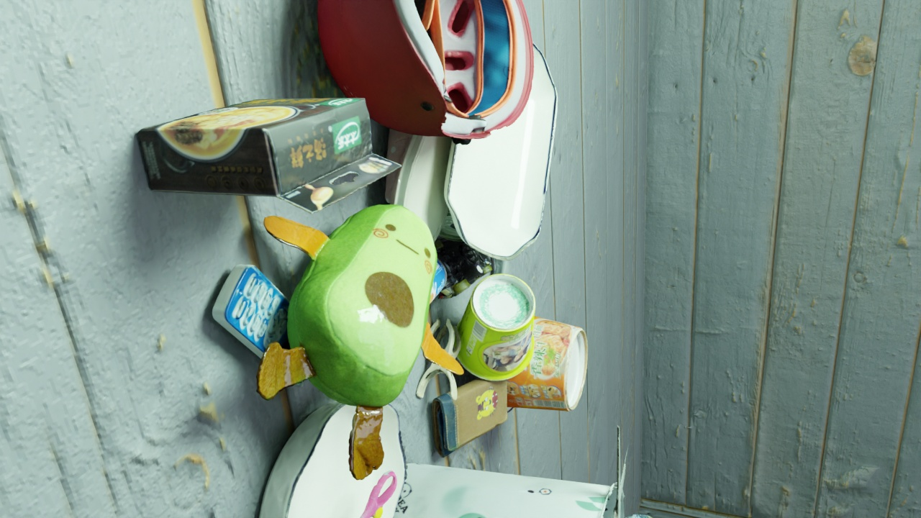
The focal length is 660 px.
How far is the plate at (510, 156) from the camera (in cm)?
75.2
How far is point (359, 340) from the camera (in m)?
0.509
